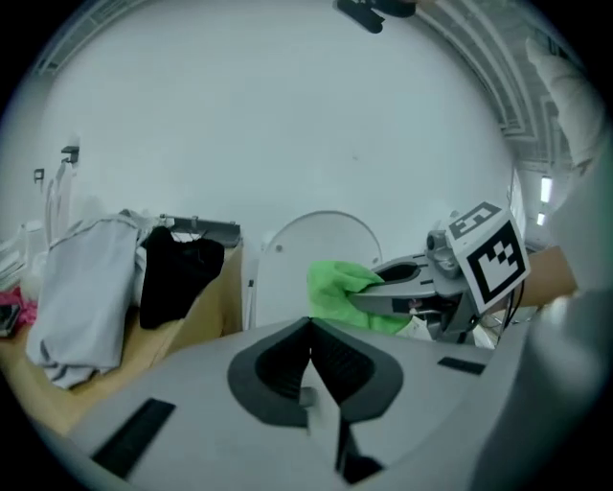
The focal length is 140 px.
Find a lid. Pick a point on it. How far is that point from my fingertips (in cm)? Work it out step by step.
Where the fingertips would meet: pixel (315, 313), depth: about 11.0 cm
Lid: pixel (306, 250), depth: about 34.5 cm
Forward = object depth - fingertip depth = 34.5 - 11.0 = 23.5 cm
Right of the fingertips: about -0.6 cm
Down from the fingertips: about -4.4 cm
Straight-line distance = sqrt(forward^2 + right^2 + down^2) = sqrt(23.5^2 + (-0.6)^2 + (-4.4)^2) = 23.9 cm
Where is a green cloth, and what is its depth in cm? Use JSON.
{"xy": [333, 288], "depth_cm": 16.7}
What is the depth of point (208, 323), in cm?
25.3
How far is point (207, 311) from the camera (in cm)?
24.9
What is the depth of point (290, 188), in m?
0.511
